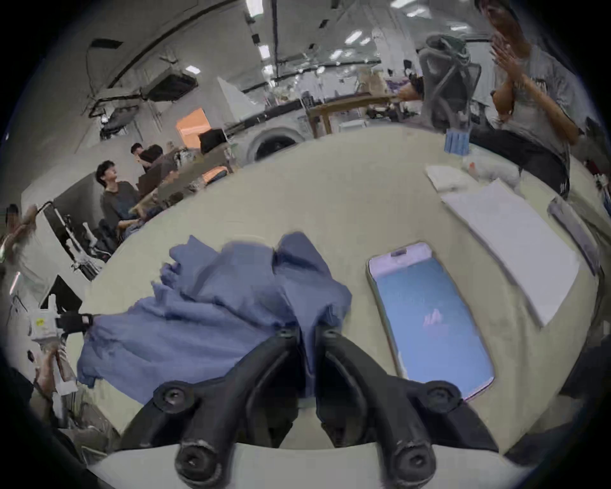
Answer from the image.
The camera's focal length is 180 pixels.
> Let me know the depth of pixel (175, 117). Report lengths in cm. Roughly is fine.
392
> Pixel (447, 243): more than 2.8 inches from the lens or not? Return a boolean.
true
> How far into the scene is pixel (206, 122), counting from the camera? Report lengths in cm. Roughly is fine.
440
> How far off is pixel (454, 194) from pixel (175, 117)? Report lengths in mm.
7091
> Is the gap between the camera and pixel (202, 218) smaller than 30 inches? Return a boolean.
true
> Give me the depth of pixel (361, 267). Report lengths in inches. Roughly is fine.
7
